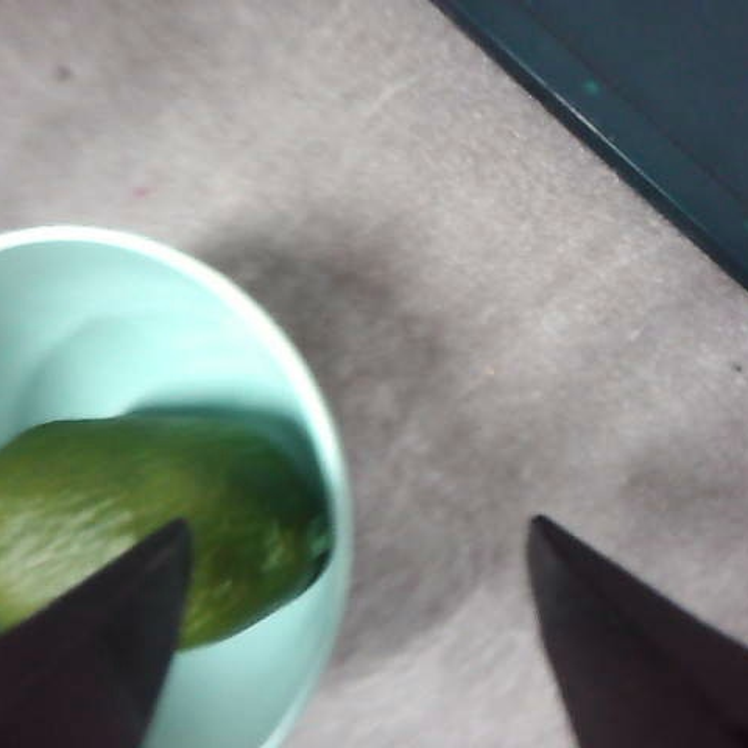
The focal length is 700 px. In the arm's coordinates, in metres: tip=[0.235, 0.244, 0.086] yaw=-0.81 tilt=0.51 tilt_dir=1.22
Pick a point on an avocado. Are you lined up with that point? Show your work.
Avocado: at (119, 522)
Going straight down, the gripper lands at: (415, 505)
Error right in the image ≈ -0.052 m
Error up in the image ≈ 0.001 m
Image right, in the arm's axes = (cos(yaw), sin(yaw)) = (cos(-0.81), sin(-0.81)) = (0.689, -0.724)
Image up, in the arm's axes = (-sin(yaw), cos(yaw)) = (0.724, 0.689)
Move = error right × image right + error up × image up = -0.052 × (0.689, -0.724) + 0.001 × (0.724, 0.689) = (-0.035, 0.038) m
Goal = tip + move = (0.235, 0.244) + (-0.035, 0.038) = (0.200, 0.282) m
Distance to move = √((-0.035)² + 0.038²) = 0.052 m
Lined up (within 0.02 m)? 0.052 ≥ 0.02, so no
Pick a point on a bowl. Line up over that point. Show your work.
Bowl: at (314, 405)
Going straight down, the gripper lands at: (415, 505)
Error right in the image ≈ -0.010 m
Error up in the image ≈ 0.024 m
Image right, in the arm's axes = (cos(yaw), sin(yaw)) = (cos(-0.81), sin(-0.81)) = (0.689, -0.724)
Image up, in the arm's axes = (-sin(yaw), cos(yaw)) = (0.724, 0.689)
Move = error right × image right + error up × image up = -0.010 × (0.689, -0.724) + 0.024 × (0.724, 0.689) = (0.010, 0.024) m
Goal = tip + move = (0.235, 0.244) + (0.010, 0.024) = (0.245, 0.268) m
Distance to move = √(0.010² + 0.024²) = 0.026 m
Lined up before moving (within 0.02 m)? 0.026 ≥ 0.02, so no
